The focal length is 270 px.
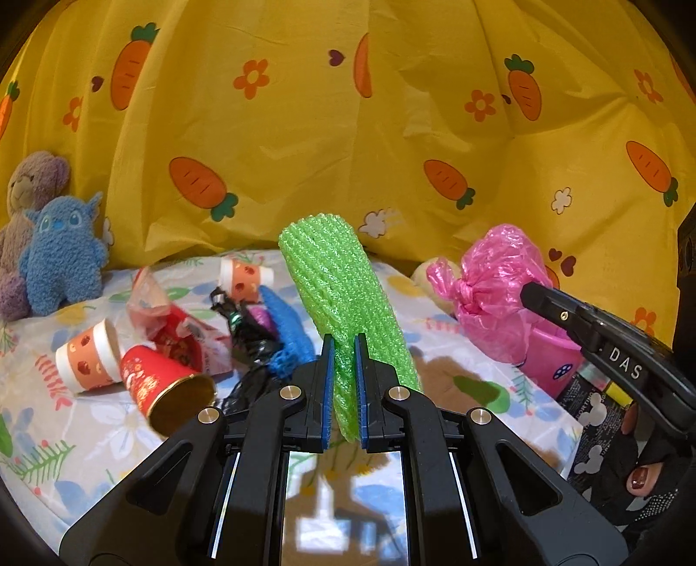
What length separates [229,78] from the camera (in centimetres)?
36.0

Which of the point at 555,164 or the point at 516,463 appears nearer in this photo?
the point at 516,463

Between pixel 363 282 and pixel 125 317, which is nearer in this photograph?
pixel 363 282

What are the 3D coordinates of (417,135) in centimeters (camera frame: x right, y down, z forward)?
(16.9, -32.6, 53.2)

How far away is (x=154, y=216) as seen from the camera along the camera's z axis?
38.0 cm

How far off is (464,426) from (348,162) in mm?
434

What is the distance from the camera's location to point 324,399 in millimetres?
79

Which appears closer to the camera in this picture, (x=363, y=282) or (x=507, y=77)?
(x=363, y=282)

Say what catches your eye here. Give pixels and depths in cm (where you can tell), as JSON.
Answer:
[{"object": "red paper cup", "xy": [165, 387], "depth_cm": 15.6}, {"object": "red wrapper", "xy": [178, 327]}, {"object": "green foam net sleeve", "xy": [343, 288]}, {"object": "black bag", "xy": [252, 339], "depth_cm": 23.5}, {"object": "blue plush toy", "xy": [60, 256]}, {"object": "pink bin", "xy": [550, 357], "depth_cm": 27.6}]

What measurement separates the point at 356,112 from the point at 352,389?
1.358 ft

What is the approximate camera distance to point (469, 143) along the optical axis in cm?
54.4

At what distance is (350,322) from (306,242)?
0.05m

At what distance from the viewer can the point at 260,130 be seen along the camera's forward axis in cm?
40.4

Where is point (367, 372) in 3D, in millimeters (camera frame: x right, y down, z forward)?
(8, 34, 91)

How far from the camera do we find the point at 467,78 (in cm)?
42.6

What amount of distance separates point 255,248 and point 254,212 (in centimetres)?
7.8

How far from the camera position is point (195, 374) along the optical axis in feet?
0.61

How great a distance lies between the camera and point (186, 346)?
0.24 metres
